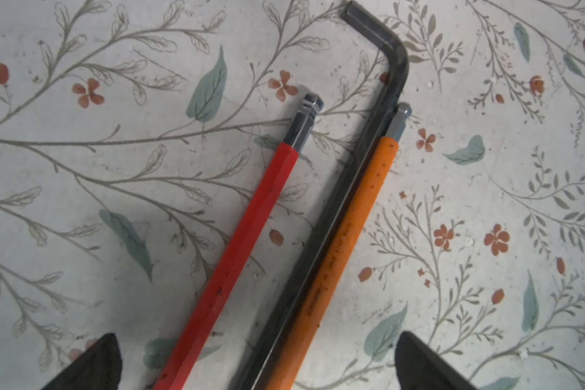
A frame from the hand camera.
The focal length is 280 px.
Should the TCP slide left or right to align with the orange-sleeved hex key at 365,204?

My answer: right.

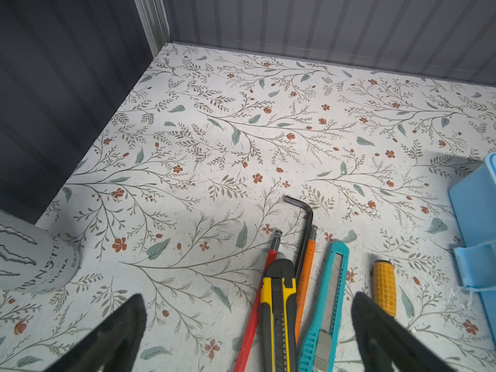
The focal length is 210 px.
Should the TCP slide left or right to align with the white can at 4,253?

My answer: left.

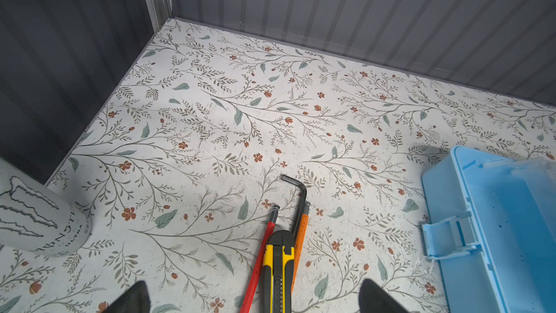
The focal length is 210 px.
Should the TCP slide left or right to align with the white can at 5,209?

My answer: left.

